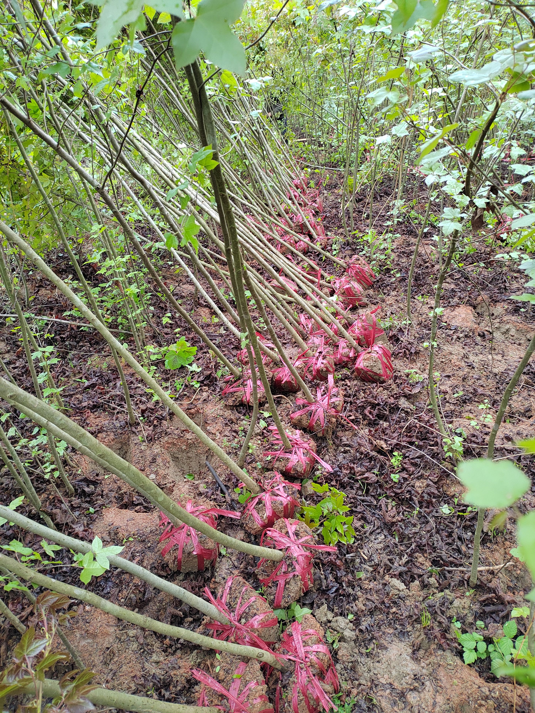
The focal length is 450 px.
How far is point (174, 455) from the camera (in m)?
1.751
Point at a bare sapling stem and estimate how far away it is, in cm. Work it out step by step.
Pixel: (414, 262)
Edges: (409, 324), (429, 198)
Span in the image = √((429 - 409)² + (324 - 198)²) = 128 px
True span ≈ 63.6 cm
Depth = focal length × true span / span in the image = 450 × 63.6 / 128 = 223.6 cm
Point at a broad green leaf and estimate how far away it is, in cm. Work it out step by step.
Pixel: (476, 74)
Edges: (449, 80), (501, 68)
Span in the image = √((501 - 449)² + (80 - 68)²) = 53 px
True span ≈ 10.5 cm
Depth = focal length × true span / span in the image = 450 × 10.5 / 53 = 89.2 cm
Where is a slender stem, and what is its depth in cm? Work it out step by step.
Pixel: (434, 331)
Edges: (438, 430), (456, 230)
Span in the image = √((456 - 438)² + (430 - 230)²) = 201 px
True span ≈ 66.7 cm
Depth = focal length × true span / span in the image = 450 × 66.7 / 201 = 149.3 cm
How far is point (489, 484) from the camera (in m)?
0.492
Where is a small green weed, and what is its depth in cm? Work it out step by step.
Pixel: (329, 516)
Edges: (312, 482), (344, 542)
Span in the image = √((344 - 312)² + (542 - 482)²) = 68 px
True span ≈ 22.6 cm
Depth = focal length × true span / span in the image = 450 × 22.6 / 68 = 149.6 cm
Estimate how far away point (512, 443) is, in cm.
169.0
